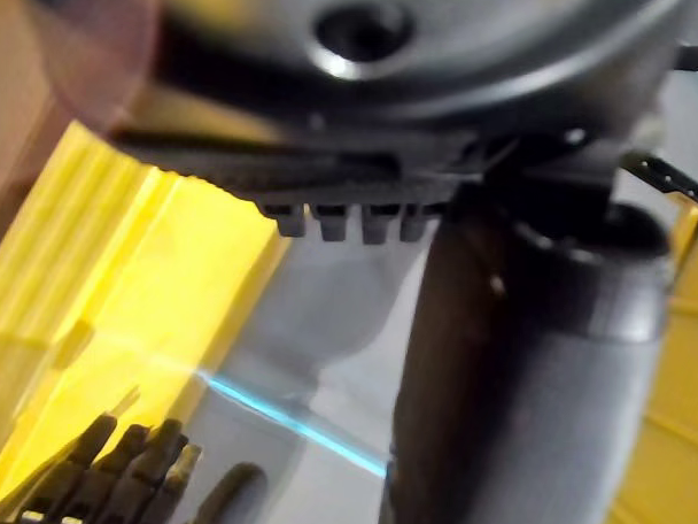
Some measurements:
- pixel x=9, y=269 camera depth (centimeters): 16.3
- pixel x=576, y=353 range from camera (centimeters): 4.5
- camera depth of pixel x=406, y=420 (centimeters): 7.4
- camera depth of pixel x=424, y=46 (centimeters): 4.1
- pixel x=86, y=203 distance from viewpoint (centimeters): 16.1
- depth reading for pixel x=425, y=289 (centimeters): 7.1
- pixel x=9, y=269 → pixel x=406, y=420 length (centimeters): 19.5
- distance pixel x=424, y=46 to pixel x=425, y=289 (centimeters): 4.4
